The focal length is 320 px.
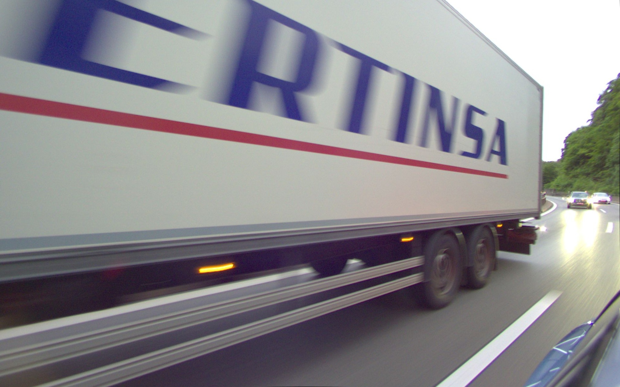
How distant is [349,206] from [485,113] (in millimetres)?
3405

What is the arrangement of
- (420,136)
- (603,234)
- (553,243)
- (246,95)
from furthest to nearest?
(603,234) > (553,243) > (420,136) > (246,95)

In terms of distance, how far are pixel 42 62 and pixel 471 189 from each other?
4.84 metres

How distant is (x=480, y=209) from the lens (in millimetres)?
4793

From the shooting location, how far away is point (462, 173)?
4449 mm

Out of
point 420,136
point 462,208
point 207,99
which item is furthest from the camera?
point 462,208

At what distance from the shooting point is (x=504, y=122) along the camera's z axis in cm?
549

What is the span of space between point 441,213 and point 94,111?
3.68 m

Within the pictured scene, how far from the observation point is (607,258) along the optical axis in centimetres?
738

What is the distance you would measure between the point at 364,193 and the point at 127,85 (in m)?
2.10

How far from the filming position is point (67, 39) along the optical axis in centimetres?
151

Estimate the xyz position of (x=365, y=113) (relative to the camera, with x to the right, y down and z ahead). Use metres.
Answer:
(0.57, -0.70, 3.03)

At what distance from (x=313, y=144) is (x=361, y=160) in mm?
608

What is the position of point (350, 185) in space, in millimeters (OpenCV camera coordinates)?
(410, -34, 2937)

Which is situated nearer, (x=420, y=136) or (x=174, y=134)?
(x=174, y=134)

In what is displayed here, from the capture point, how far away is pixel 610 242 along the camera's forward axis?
9.81 m

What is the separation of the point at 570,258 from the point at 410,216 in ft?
21.1

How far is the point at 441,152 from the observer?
4008 mm

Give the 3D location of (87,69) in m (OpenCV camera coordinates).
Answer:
(-1.07, -0.57, 1.57)

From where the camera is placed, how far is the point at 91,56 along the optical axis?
5.20 ft

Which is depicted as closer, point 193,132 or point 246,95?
point 193,132

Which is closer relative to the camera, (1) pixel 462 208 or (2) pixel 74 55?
(2) pixel 74 55

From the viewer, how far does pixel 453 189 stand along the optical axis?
13.9 feet
